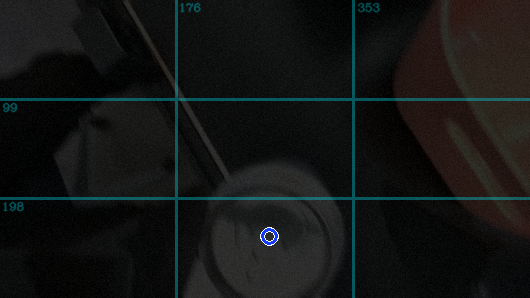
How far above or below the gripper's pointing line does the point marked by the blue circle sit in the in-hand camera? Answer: Approximately 0.8cm down.
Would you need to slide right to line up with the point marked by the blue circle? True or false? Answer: false
